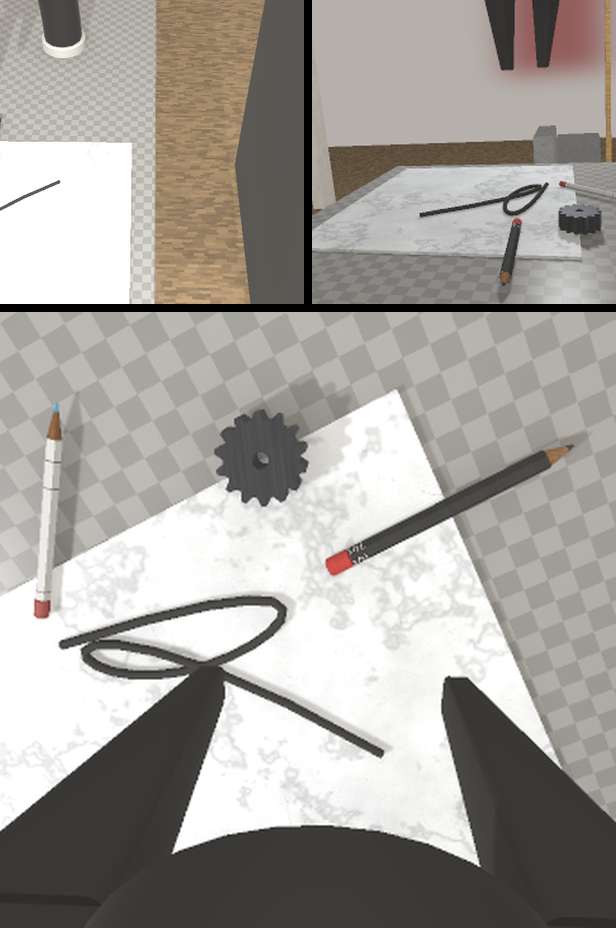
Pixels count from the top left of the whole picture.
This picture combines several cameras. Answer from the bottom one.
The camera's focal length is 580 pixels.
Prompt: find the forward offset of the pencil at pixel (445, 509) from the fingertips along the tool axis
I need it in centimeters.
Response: 15.8 cm.

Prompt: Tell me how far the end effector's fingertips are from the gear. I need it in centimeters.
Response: 15.9 cm.

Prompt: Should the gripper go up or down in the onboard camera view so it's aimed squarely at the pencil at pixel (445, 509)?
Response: Up.

